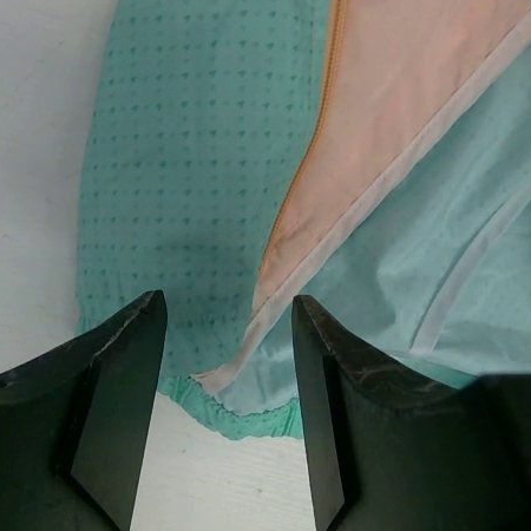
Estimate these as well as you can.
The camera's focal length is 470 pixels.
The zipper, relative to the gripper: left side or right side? right
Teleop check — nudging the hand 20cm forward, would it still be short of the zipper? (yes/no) no
